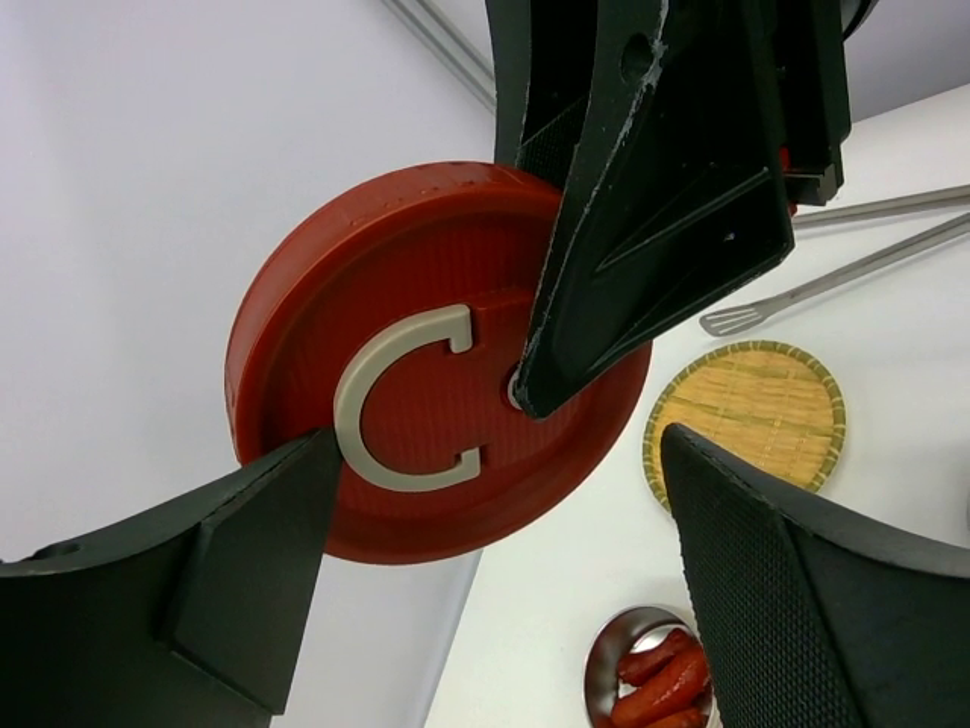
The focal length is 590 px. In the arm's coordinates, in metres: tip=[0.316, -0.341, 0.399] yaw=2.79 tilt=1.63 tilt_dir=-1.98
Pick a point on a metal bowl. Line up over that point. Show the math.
Metal bowl: at (599, 668)
Where the gripper would land: (496, 441)
Error right in the image ~ -0.212 m, ignoring height (the point only appears right of the landing spot because of the viewpoint)
Error up in the image ~ 0.067 m, ignoring height (the point only appears below the landing spot because of the viewpoint)
Image right, in the arm's axes = (cos(yaw), sin(yaw)) = (cos(2.79), sin(2.79)) = (-0.939, 0.344)
Image up, in the arm's axes = (-sin(yaw), cos(yaw)) = (-0.344, -0.939)
Move = error right * image right + error up * image up = -0.212 * (-0.939, 0.344) + 0.067 * (-0.344, -0.939) = (0.176, -0.136) m
Goal = tip + move = (0.316, -0.341) + (0.176, -0.136) = (0.492, -0.477) m
Distance to move = sqrt(0.176**2 + (-0.136)**2) = 0.222 m
Lined up before the move (within 0.02 m)? 0.222 >= 0.02, so no
